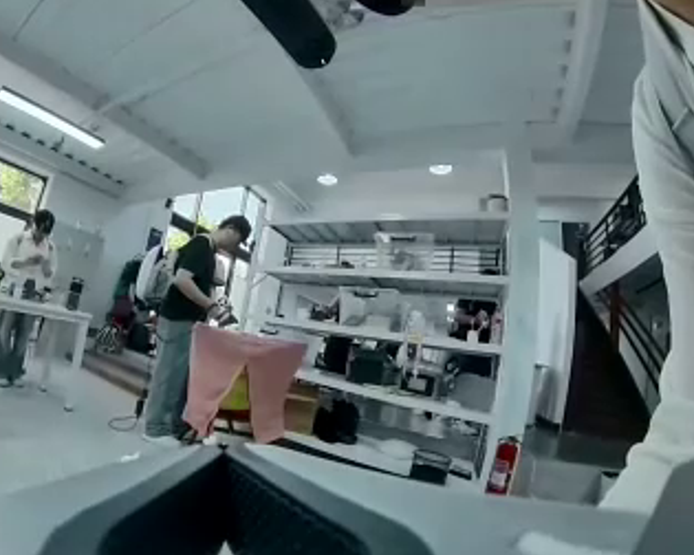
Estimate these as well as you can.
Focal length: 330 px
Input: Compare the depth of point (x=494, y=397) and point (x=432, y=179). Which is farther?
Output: point (x=432, y=179)
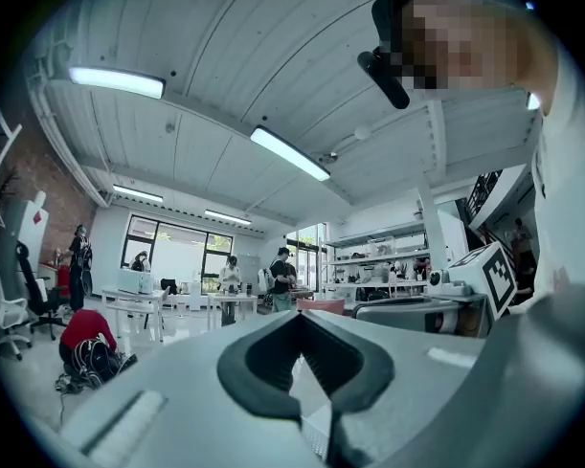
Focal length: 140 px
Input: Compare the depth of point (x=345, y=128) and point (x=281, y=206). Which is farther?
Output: point (x=281, y=206)
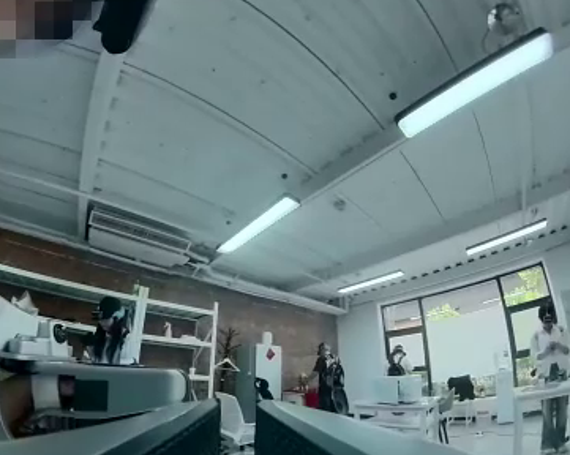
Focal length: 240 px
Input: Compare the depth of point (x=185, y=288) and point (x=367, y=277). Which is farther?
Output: point (x=367, y=277)
